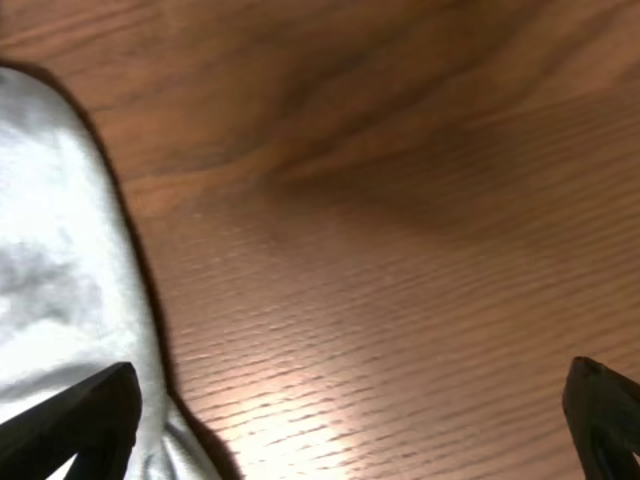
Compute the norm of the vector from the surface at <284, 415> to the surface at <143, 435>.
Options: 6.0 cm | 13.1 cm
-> 6.0 cm
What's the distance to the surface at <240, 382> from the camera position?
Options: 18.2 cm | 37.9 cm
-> 18.2 cm
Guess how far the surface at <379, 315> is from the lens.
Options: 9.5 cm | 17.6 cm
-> 17.6 cm
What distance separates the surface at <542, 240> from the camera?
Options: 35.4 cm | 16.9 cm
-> 16.9 cm
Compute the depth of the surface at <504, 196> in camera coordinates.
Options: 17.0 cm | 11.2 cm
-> 17.0 cm
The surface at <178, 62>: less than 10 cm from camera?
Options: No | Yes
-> No
